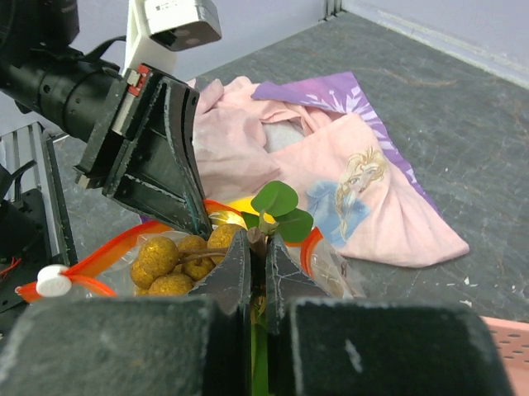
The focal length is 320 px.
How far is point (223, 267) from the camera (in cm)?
9.9
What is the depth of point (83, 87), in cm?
22.8
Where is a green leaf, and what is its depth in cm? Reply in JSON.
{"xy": [276, 200], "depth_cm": 17.0}
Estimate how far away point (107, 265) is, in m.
0.19
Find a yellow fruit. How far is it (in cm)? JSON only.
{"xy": [159, 256], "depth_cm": 17.4}
